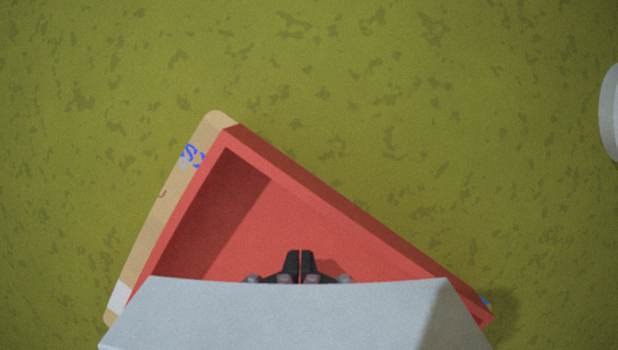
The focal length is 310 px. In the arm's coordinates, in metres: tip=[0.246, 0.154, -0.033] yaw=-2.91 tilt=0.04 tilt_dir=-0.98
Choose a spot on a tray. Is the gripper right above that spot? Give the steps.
Tray: at (278, 222)
Spot straight below the gripper: (302, 239)
Offset right in the image ≈ -0.015 m
Offset up in the image ≈ 0.012 m
Image right, in the arm's axes = (cos(yaw), sin(yaw)) = (cos(-2.91), sin(-2.91)) = (-0.973, -0.230)
Image up, in the arm's axes = (-sin(yaw), cos(yaw)) = (0.230, -0.973)
Move = offset right * image right + offset up * image up = -0.015 * (-0.973, -0.230) + 0.012 * (0.230, -0.973) = (0.017, -0.008) m
Target = tip + move = (0.246, 0.154) + (0.017, -0.008) = (0.263, 0.146) m
Distance to move = sqrt(0.017^2 + (-0.008)^2) = 0.019 m
Lined up (within 0.02 m)? 0.019 < 0.02, so yes
